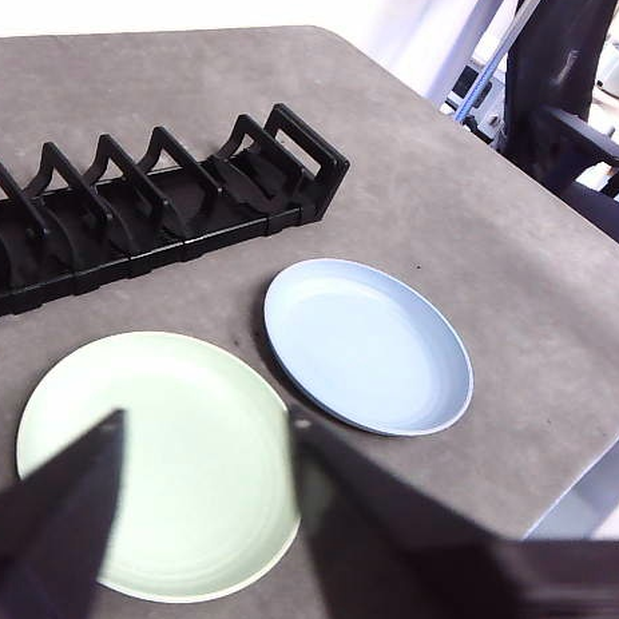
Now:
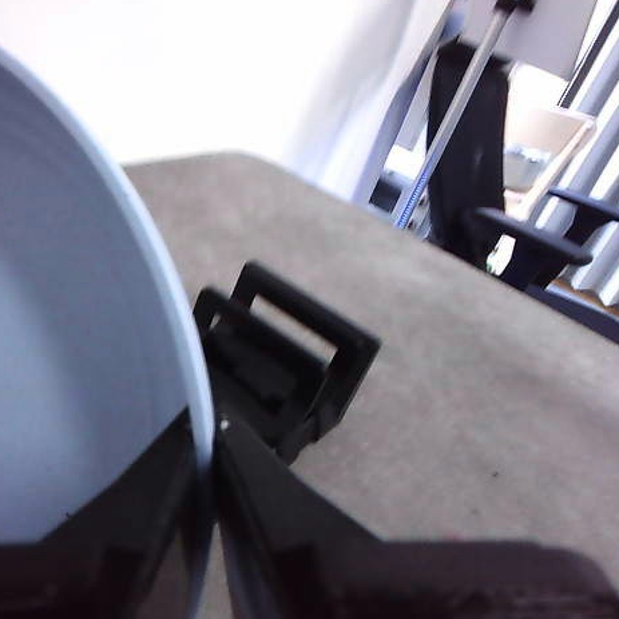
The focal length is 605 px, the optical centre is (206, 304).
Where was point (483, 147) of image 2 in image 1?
[578, 50]
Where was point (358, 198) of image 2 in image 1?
[439, 86]
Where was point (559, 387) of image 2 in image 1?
[508, 233]
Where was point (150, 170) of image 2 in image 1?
[234, 36]
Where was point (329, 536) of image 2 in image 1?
on the gripper
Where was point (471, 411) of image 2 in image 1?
[423, 232]
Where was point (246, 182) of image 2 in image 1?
[313, 54]
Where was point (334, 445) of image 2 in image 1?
[310, 230]
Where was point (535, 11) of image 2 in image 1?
out of view
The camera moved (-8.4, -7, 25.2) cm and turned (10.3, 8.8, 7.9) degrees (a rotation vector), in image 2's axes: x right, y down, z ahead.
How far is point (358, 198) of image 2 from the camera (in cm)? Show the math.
Match in image 1: (439, 86)
Lens distortion: small
With the camera's turn undone = (439, 86) rotated by (-10.3, -8.8, -7.9) degrees = (307, 188)
Disparity in x = 307 - 358 = -51 px
Pixels from centre = 307 - 206 = 101 px
Depth = (focal length * move right - pixels from centre * move ahead) / disparity = (605 * (-8.4) - 101 * 25.2) / (-51) = (-5082 - 2545.2) / (-51) = -7627.2 / (-51) = 149.6 cm
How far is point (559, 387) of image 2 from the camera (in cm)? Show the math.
Match in image 1: (508, 233)
Lens distortion: small
With the camera's turn undone = (508, 233) rotated by (-10.3, -8.8, -7.9) degrees = (393, 311)
Disparity in x = 393 - 559 = -166 px
Pixels from centre = 393 - 206 = 187 px
Depth = (focal length * move right - pixels from centre * move ahead) / disparity = (605 * (-8.4) - 187 * 25.2) / (-166) = (-5082 - 4712.4) / (-166) = -9794.4 / (-166) = 59.0 cm
